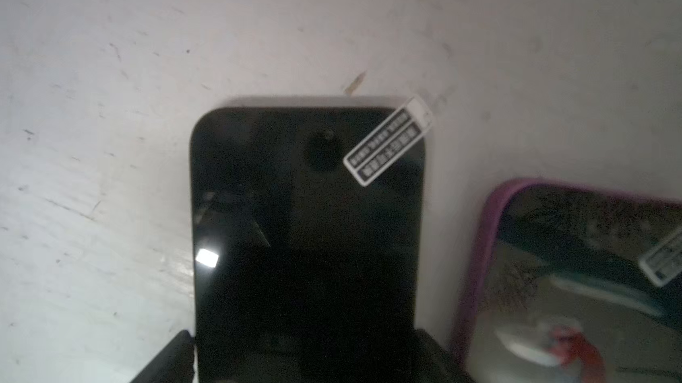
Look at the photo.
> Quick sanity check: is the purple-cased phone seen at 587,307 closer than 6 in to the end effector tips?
yep
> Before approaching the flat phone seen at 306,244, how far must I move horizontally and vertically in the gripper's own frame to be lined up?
1 mm right, 36 mm up.
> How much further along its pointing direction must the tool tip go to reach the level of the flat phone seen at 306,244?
7 mm forward.
